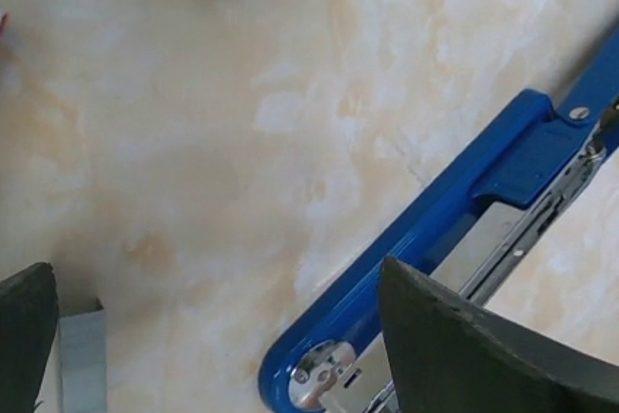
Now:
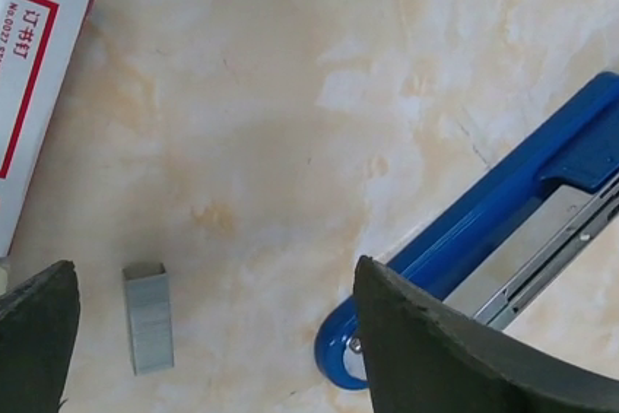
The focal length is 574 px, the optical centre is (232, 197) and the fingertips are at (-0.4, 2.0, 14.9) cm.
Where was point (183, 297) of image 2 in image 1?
[117, 337]
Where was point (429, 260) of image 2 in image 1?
[371, 283]
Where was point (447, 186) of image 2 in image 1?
[384, 207]
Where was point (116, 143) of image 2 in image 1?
[36, 178]
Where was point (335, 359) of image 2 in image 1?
[279, 391]
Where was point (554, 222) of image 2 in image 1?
[489, 239]
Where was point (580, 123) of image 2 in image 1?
[507, 140]
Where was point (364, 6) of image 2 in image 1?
[298, 26]
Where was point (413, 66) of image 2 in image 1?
[349, 86]
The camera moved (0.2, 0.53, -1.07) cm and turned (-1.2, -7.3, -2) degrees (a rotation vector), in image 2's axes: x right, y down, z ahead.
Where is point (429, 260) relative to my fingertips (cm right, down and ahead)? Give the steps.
Match in image 1: (371, 283)
Lens distortion: small
Without the rotation = (371, 283) rotated by (1.2, 7.3, 2) degrees = (448, 280)
Disparity in y = 280 - 260 = 20 px
Pixels from centre = 280 - 197 = 83 px
Depth = (focal length · move down - pixels from centre · move ahead) / disparity = (574 · 0.53 - 83 · (-1.07)) / 20 = (304.22 - (-88.81)) / 20 = 393.03 / 20 = 19.7 cm
Right of the camera = (x - centre x) · depth / focal length = (429 - 232) · 19.7 / 574 = 6.8 cm
Down from the camera = (y - centre y) · depth / focal length = (260 - 197) · 19.7 / 574 = 2.2 cm
Offset = (right, down, depth) - fingertips = (6.8, 2.2, 19.7) - (-0.4, 2.0, 14.9) = (7.2, 0.2, 4.8) cm
Would the fingertips close on that exact spot? no
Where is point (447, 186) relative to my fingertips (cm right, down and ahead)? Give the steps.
Match in image 1: (384, 207)
Lens distortion: small
Without the rotation = (384, 207) rotated by (1.2, 7.3, 2) degrees = (465, 202)
Disparity in x = 465 - 447 = 18 px
Pixels from centre = 465 - 232 = 233 px
Depth = (focal length · move right - pixels from centre · move ahead) / disparity = (574 · 0.2 - 233 · (-1.07)) / 18 = (114.8 - (-249.31)) / 18 = 364.11 / 18 = 20.2 cm
Right of the camera = (x - centre x) · depth / focal length = (447 - 232) · 20.2 / 574 = 7.6 cm
Down from the camera = (y - centre y) · depth / focal length = (186 - 197) · 20.2 / 574 = -0.4 cm
Offset = (right, down, depth) - fingertips = (7.6, -0.4, 20.2) - (-0.4, 2.0, 14.9) = (8.0, -2.4, 5.3) cm
Would the fingertips close on that exact spot? no
